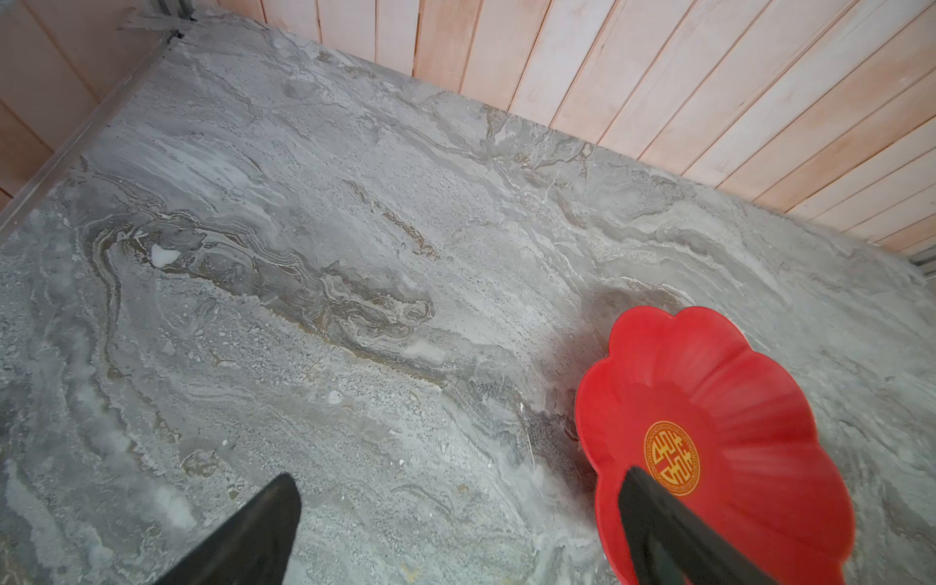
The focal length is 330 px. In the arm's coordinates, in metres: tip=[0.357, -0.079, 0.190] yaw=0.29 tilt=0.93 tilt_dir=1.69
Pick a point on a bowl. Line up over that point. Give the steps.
Bowl: at (734, 395)
Going straight down, the gripper lands at: (402, 479)
Gap right in the image ≈ 0.320 m
Gap up in the image ≈ 0.065 m
Image right, in the arm's axes = (cos(yaw), sin(yaw)) = (cos(0.29), sin(0.29)) = (0.958, 0.286)
Image up, in the arm's axes = (-sin(yaw), cos(yaw)) = (-0.286, 0.958)
Move = gap right × image right + gap up × image up = 0.320 × (0.958, 0.286) + 0.065 × (-0.286, 0.958) = (0.288, 0.154) m
Goal = tip + move = (0.357, -0.079) + (0.288, 0.154) = (0.645, 0.075) m
Distance to move = √(0.288² + 0.154²) = 0.327 m
Lined up before moving (within 0.02 m)? 0.327 ≥ 0.02, so no
